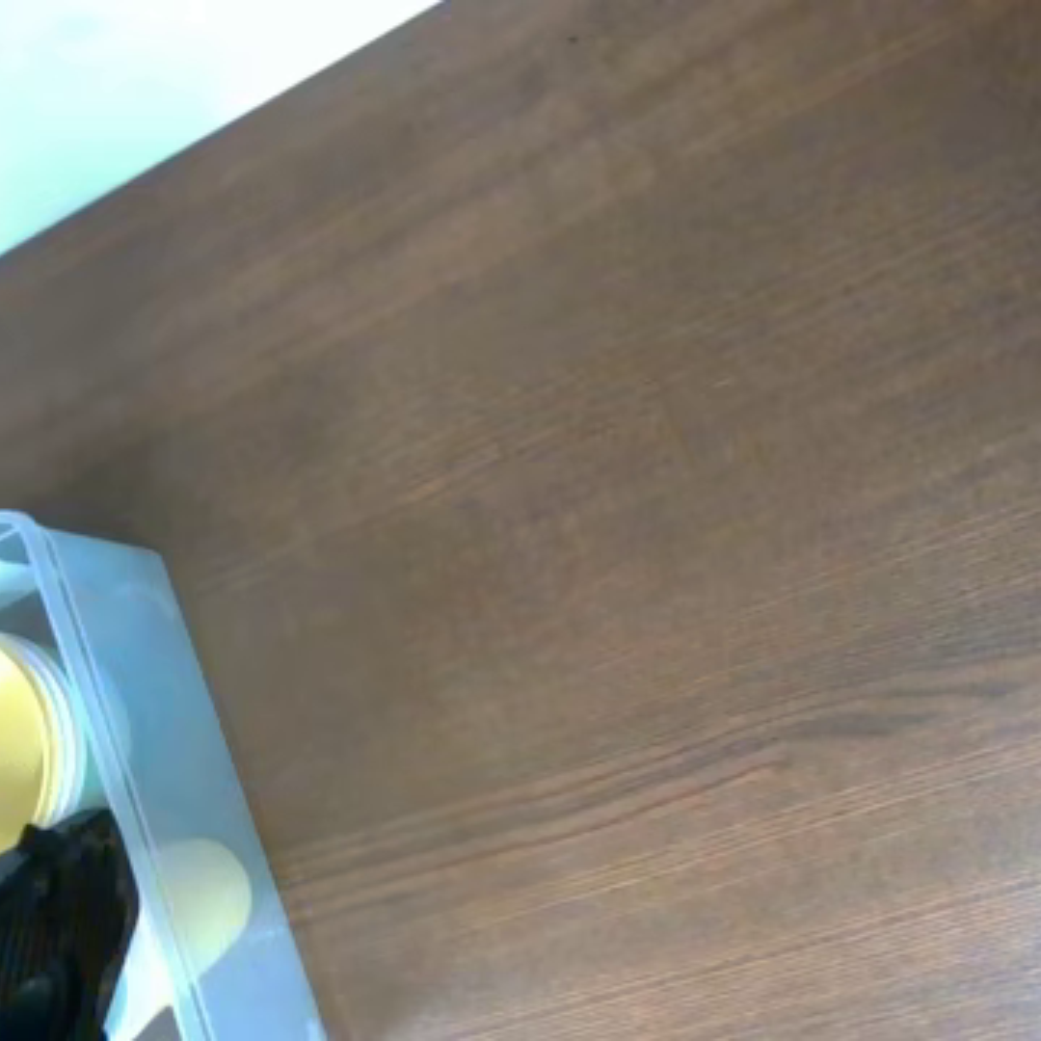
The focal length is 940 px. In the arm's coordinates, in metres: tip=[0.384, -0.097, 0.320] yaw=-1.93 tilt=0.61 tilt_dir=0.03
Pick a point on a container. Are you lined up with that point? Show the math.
Container: pixel (65, 591)
Where the gripper would land if it went straight down: (777, 689)
Error right in the picture: about -0.303 m
Error up in the picture: about 0.041 m
Picture right, in the arm's axes = (cos(yaw), sin(yaw)) = (cos(-1.93), sin(-1.93)) = (-0.352, -0.936)
Picture up, in the arm's axes = (-sin(yaw), cos(yaw)) = (0.936, -0.352)
Move = error right * picture right + error up * picture up = -0.303 * (-0.352, -0.936) + 0.041 * (0.936, -0.352) = (0.145, 0.269) m
Goal = tip + move = (0.384, -0.097) + (0.145, 0.269) = (0.529, 0.172) m
Distance to move = sqrt(0.145^2 + 0.269^2) = 0.306 m
Lined up (within 0.02 m)? 0.306 >= 0.02, so no
